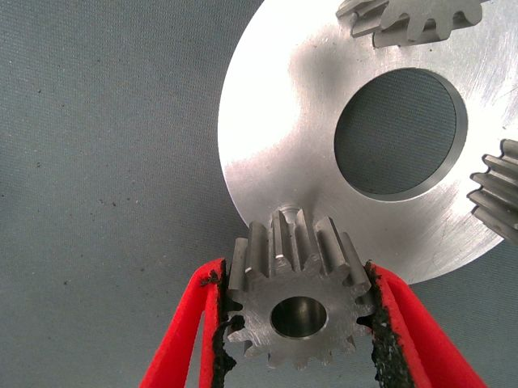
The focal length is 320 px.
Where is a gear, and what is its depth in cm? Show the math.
Position in the image: (299, 310)
Edge pixels: (301, 210), (301, 368)
Size in pixels = 368 - 210 = 158 px
Actual size ~ 4.5 cm
Distance from the camera = focal length * actual size / size in pixels = 320 * 4.5 / 158 = 9.1 cm
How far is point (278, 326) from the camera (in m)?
0.085
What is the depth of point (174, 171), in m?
0.131
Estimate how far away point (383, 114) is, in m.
0.124
